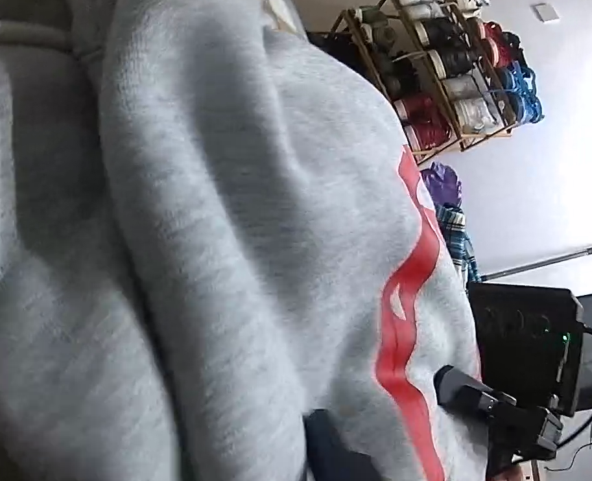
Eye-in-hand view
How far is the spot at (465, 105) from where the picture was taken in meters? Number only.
1.20
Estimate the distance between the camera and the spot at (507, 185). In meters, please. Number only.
1.33
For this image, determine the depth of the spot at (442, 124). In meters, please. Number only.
1.26
